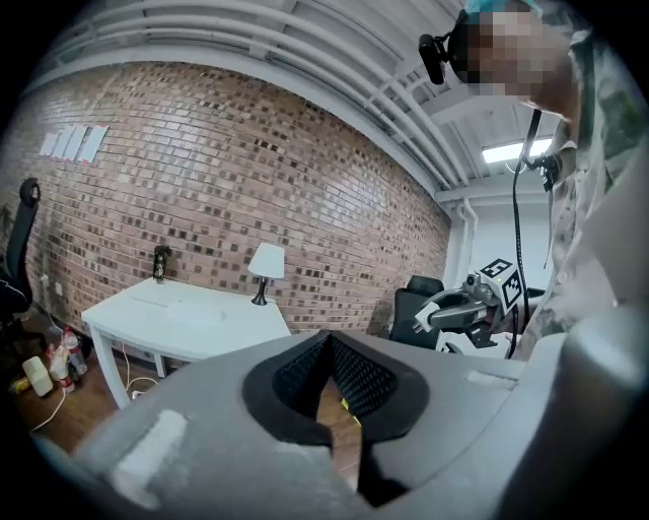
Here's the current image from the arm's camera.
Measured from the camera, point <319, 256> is 1.14 metres away.
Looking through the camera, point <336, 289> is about 1.24 metres away.
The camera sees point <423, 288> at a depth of 1.25 metres.
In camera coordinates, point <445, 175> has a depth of 1.65 metres.
